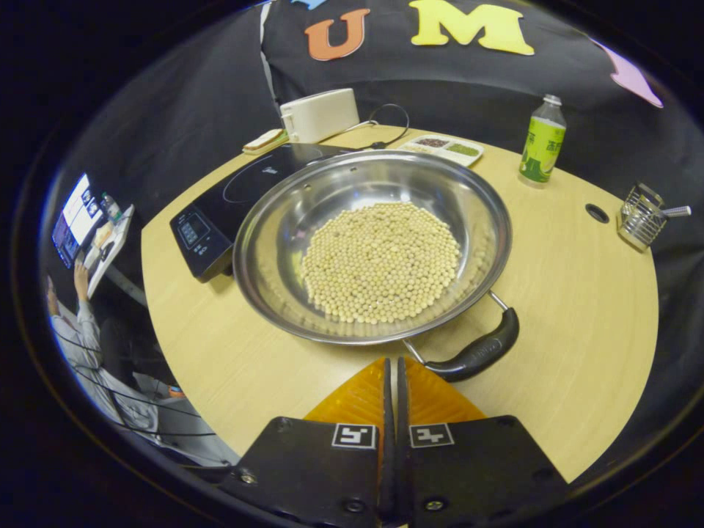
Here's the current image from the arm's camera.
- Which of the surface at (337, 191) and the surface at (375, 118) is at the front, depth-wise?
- The surface at (337, 191).
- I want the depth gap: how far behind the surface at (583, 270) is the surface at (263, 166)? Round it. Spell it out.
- Twenty-three centimetres.
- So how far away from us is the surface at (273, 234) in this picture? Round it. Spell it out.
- Twenty-seven centimetres.
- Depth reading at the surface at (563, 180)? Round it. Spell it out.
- Thirty-two centimetres.
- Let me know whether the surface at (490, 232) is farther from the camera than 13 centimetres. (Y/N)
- Y.
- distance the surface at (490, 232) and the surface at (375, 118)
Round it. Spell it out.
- Seventy-seven centimetres.
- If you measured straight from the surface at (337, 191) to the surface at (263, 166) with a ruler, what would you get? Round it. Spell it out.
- Twenty-four centimetres.
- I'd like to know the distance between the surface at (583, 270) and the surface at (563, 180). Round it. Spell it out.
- Thirty centimetres.
